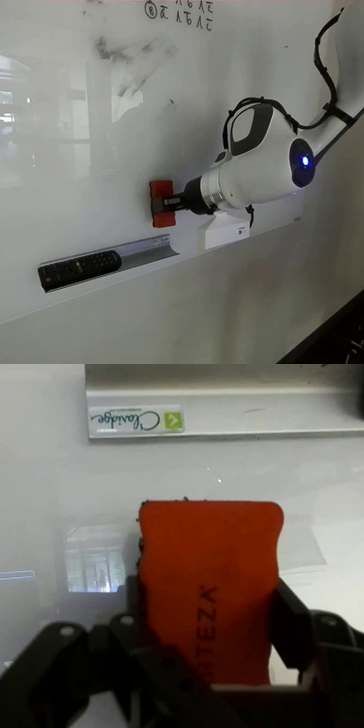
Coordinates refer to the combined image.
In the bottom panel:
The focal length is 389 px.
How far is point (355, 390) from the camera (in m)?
0.22
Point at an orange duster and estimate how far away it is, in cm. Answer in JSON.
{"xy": [207, 544], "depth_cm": 14.9}
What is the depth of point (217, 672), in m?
0.15
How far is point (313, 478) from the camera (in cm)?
22.2
